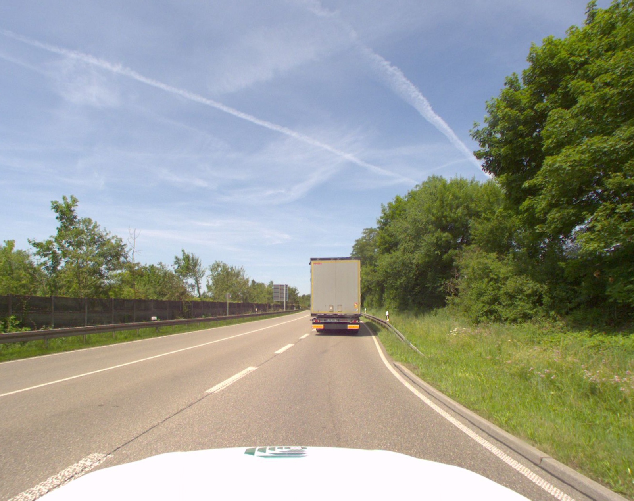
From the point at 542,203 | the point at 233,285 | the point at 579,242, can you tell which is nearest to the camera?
the point at 579,242

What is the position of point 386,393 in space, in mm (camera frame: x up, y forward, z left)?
(-2499, 6743, -1197)

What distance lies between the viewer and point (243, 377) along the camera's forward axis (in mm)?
7817

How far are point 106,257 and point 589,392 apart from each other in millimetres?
21772

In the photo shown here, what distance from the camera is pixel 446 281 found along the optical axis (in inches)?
1178

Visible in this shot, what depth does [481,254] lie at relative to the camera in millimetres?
25646

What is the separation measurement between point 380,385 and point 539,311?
1430 centimetres

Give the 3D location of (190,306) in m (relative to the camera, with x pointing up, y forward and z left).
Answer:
(-4.17, 27.85, 9.67)

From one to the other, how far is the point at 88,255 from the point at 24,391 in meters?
16.9

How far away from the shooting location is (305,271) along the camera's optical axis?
766 inches

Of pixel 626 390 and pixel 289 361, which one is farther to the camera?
pixel 289 361

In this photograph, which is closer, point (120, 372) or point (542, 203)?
point (120, 372)

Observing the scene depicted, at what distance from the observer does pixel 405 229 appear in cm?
3367

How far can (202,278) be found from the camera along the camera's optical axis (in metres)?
45.4

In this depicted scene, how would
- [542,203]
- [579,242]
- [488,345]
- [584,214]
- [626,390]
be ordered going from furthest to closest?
1. [542,203]
2. [584,214]
3. [579,242]
4. [488,345]
5. [626,390]

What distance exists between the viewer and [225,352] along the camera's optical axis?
41.0 feet

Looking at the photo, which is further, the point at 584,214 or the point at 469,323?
the point at 469,323

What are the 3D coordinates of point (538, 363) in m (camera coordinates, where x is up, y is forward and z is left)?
(-2.18, 7.74, -4.19)

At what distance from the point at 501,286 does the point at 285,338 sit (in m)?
11.4

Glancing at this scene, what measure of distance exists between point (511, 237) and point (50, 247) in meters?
29.4

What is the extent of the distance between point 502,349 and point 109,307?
1706 centimetres

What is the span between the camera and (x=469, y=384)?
6.87m

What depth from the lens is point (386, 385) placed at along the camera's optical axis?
24.8 feet
